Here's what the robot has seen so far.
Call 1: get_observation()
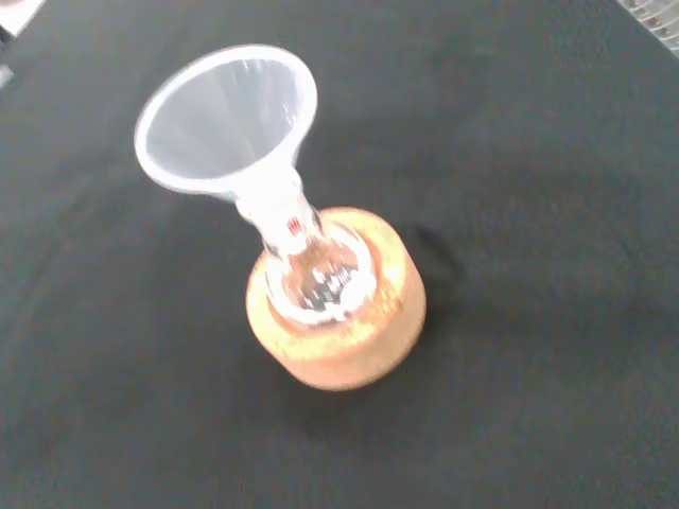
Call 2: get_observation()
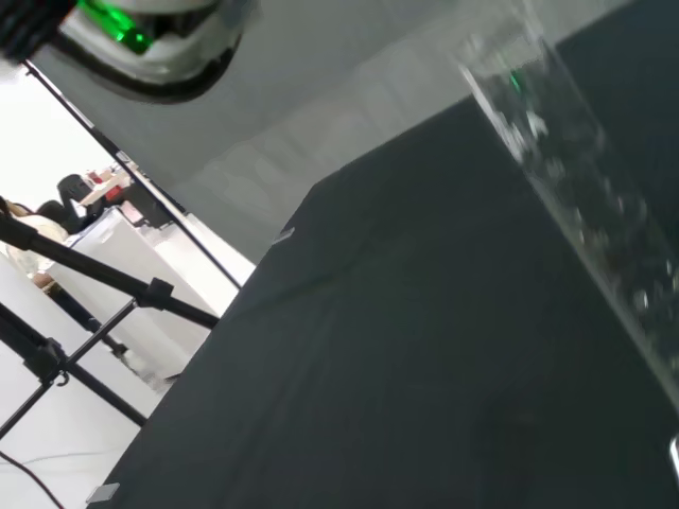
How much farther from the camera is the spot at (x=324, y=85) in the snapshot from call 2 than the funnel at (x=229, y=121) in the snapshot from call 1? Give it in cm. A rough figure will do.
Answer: 167 centimeters
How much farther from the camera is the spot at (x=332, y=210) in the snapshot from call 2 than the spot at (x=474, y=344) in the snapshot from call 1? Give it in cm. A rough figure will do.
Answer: 62 centimeters
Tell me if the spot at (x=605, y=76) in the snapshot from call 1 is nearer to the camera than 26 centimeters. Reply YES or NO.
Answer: NO
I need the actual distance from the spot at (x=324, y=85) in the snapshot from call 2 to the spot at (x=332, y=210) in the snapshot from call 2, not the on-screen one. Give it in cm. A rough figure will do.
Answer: 111 centimeters
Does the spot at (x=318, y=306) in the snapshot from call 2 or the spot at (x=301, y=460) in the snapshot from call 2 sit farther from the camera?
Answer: the spot at (x=318, y=306) in the snapshot from call 2
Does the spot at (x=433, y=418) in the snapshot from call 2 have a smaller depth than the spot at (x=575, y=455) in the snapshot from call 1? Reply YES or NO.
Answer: NO
